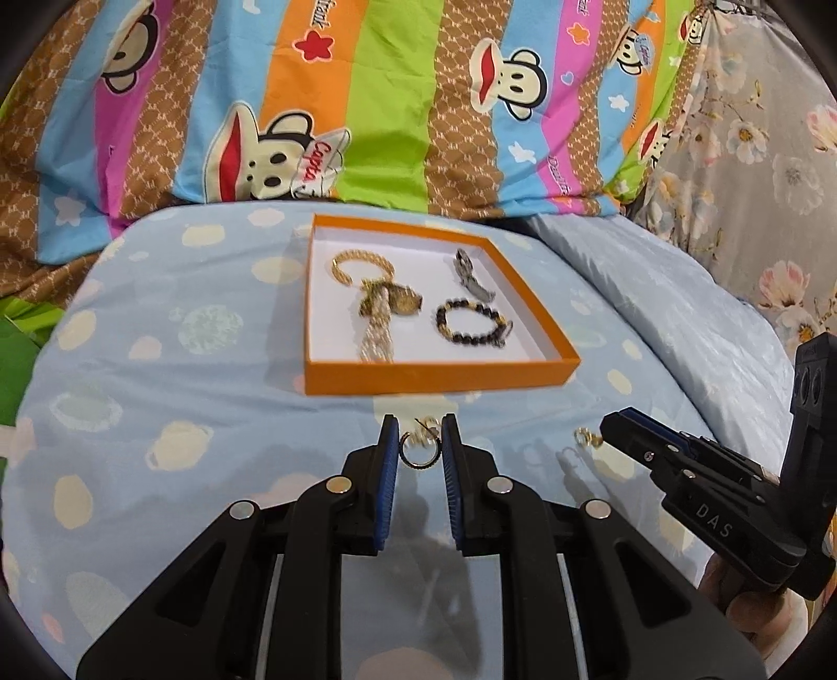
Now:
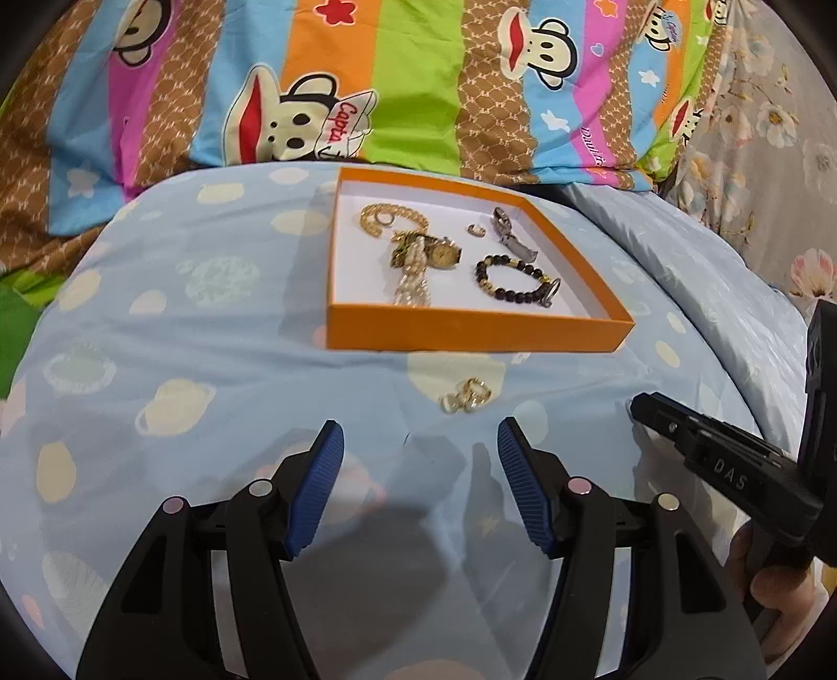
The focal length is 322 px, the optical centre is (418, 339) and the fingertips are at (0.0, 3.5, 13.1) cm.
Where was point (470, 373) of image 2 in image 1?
[426, 412]
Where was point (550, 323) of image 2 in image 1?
[499, 368]
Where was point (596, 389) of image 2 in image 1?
[543, 422]
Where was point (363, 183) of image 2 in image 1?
[335, 229]
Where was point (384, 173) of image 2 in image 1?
[355, 219]
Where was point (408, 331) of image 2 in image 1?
[373, 380]
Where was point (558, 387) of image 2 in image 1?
[508, 422]
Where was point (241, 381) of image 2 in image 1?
[234, 422]
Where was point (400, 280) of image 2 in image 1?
[367, 329]
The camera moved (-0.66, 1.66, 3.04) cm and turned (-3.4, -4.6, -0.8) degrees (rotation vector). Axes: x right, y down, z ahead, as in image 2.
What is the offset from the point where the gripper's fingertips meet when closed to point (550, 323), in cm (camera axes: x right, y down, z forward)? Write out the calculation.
Match in image 1: (499, 368)
Lens distortion: small
Without the rotation = (499, 368) rotated by (3.4, 4.6, 0.8) degrees = (526, 351)
Parallax in y = 351 - 323 = 28 px
Pixels from centre = 351 - 339 = 12 px
Depth = (focal length × move down - pixels from centre × move ahead) / parallax = (322 × 1.66 - 12 × 3.04) / 28 = (534.52 - 36.48) / 28 = 498.04 / 28 = 17.8 cm
Right of the camera ≈ 7.7 cm
Down from the camera ≈ -1.0 cm
From the fingertips = (right, down, depth) - fingertips = (7.7, -1.0, 17.8) - (0.0, 3.5, 13.1) = (7.7, -4.5, 4.7) cm
If I closed now, would that point be between the fingertips? no
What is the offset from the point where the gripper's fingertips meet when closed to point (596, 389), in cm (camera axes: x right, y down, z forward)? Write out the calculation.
Match in image 1: (543, 422)
Lens distortion: too large to triangulate
Depth by eye ≈ 18.4 cm
Right of the camera ≈ 11.5 cm
Down from the camera ≈ 3.3 cm
From the fingertips = (right, down, depth) - fingertips = (11.5, 3.3, 18.4) - (0.0, 3.5, 13.1) = (11.5, -0.2, 5.3) cm
If I closed now, would that point be between the fingertips? no
